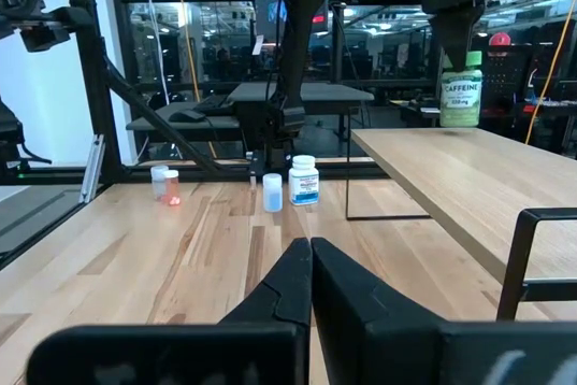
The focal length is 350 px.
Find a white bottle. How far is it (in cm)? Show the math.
Pixel: (303, 174)
Endpoints: (304, 155), (304, 203)
Apparent size = 203 - 155 = 48 px
Real size ≈ 8.6 cm
Distance = focal length × real size / apparent size = 350 × 8.6 / 48 = 62.7 cm
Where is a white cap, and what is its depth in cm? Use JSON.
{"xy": [158, 170], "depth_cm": 63.3}
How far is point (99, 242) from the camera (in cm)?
50.2
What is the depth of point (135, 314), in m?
0.356
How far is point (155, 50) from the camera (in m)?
3.566
